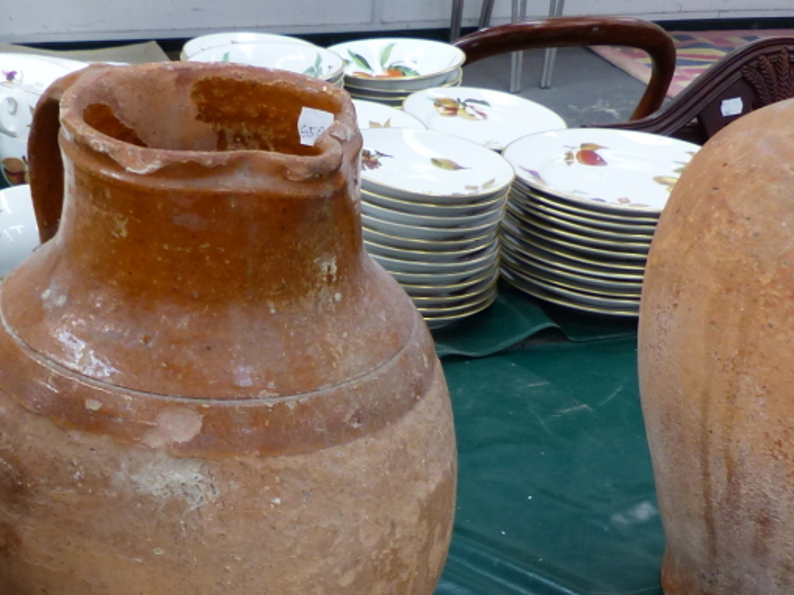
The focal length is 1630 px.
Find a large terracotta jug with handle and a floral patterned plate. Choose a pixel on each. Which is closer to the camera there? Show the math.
Large terracotta jug with handle: at (201, 447), depth ≈ 79.0 cm
Floral patterned plate: at (602, 166), depth ≈ 145.4 cm
Compare the depths: 79.0 < 145.4
Answer: large terracotta jug with handle
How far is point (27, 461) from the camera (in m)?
0.811
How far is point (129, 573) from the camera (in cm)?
80.5
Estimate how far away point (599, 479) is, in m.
1.264
